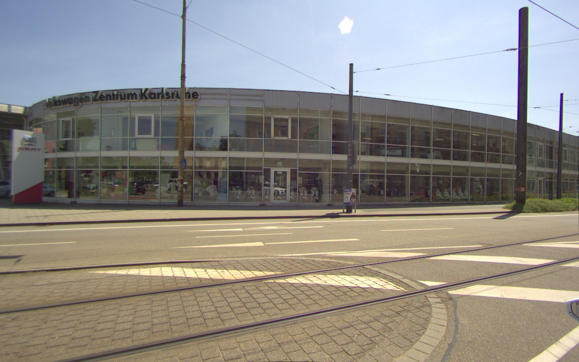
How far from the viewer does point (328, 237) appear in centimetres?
821

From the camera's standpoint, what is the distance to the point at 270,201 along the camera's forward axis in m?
19.0

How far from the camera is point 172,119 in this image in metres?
22.1

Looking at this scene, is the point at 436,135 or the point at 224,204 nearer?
the point at 224,204

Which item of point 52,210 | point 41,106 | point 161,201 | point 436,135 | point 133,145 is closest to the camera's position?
point 52,210

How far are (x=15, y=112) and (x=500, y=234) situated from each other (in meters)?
35.1

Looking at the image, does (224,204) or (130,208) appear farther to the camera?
(224,204)

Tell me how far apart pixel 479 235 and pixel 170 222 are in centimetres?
1073

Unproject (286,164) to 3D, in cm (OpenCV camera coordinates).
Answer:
(-34, -124, 2038)

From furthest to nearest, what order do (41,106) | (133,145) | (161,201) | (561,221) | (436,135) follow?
(436,135) → (41,106) → (133,145) → (161,201) → (561,221)

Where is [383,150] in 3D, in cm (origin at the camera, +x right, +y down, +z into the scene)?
(633, -220, 2058)

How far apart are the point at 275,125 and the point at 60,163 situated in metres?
16.8

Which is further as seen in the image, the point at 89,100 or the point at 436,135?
the point at 436,135

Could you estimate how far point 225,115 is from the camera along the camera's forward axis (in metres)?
19.0

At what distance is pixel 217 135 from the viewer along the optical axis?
1863 centimetres

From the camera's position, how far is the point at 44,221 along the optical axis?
11.5 m

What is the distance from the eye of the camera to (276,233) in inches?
351

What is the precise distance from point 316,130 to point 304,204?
5.49 meters

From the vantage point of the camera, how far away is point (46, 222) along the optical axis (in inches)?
452

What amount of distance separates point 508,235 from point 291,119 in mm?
16974

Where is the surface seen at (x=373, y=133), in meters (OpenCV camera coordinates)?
(7.85, -4.60, 28.56)

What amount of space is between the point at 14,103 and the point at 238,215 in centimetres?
2540

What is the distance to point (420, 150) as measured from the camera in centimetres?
2349
